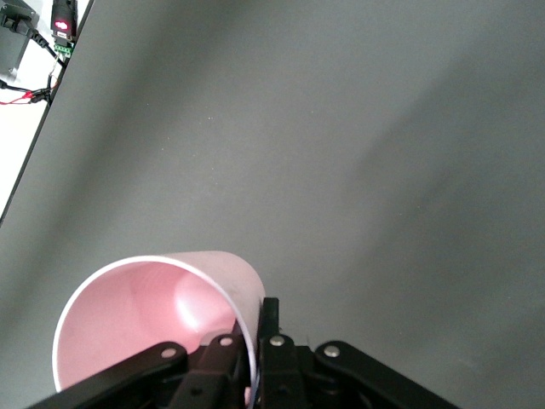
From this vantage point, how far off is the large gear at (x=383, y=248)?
No large gear visible.
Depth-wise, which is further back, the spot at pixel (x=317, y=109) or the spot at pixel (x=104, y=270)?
The spot at pixel (x=317, y=109).
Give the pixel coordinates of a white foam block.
Not in the image.
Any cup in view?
Yes.
